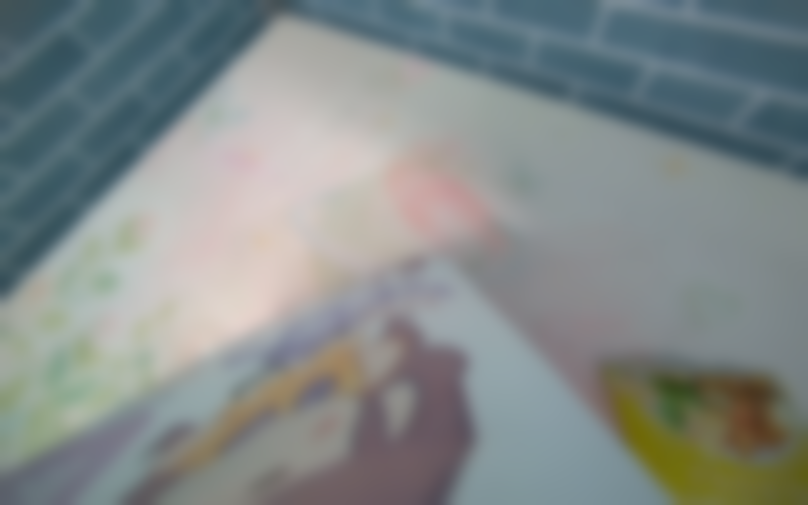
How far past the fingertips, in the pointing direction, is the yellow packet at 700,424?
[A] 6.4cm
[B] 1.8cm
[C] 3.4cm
A
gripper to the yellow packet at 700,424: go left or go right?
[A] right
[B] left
A
